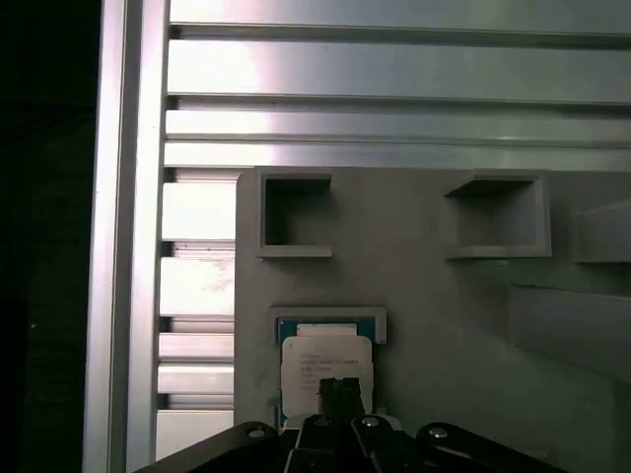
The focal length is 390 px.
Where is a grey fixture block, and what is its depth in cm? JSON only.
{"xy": [498, 212], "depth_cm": 19.5}
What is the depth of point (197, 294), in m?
0.204
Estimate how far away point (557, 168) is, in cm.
21.1
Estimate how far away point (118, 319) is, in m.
0.202
